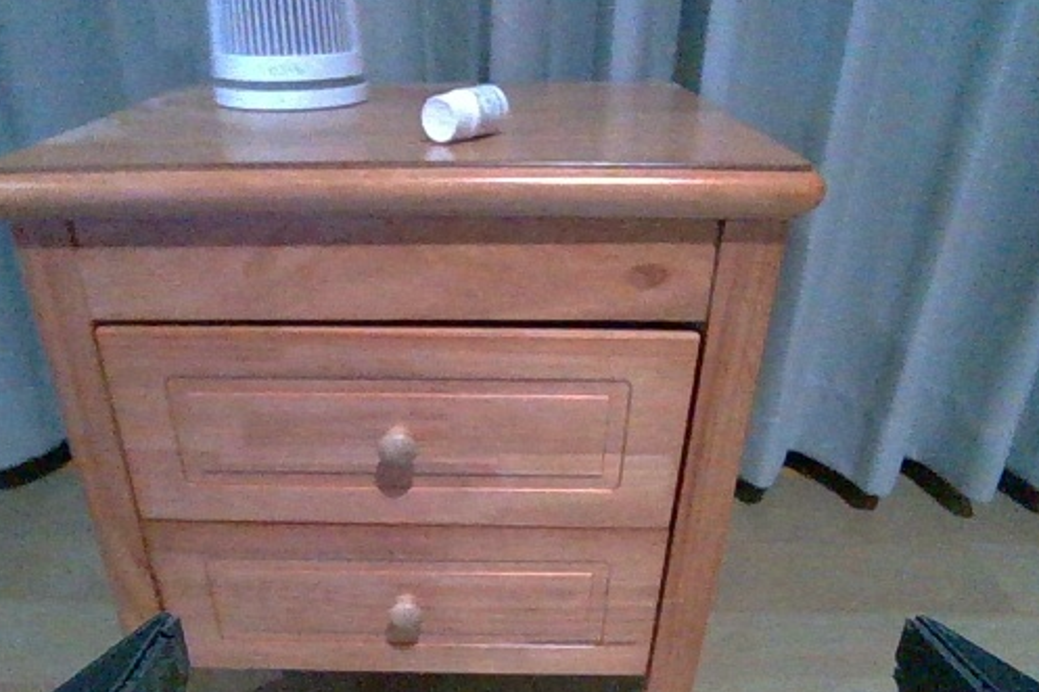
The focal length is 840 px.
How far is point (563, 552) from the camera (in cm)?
61.2
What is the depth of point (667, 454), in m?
0.56
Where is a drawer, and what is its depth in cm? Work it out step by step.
Pixel: (513, 427)
Edges: (118, 421), (683, 430)
Size in pixels = √((683 - 118)² + (430 - 421)²) = 565 px
True size ≈ 37.8 cm
Distance from the camera = focal length · true size / size in pixels = 840 · 37.8 / 565 = 56.2 cm
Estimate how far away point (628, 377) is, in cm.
53.5
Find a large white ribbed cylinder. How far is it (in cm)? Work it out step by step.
Pixel: (281, 5)
Edges: (211, 34), (355, 24)
Size in pixels = √((355 - 211)² + (34 - 24)²) = 144 px
True size ≈ 11.3 cm
Distance from the camera = focal length · true size / size in pixels = 840 · 11.3 / 144 = 65.9 cm
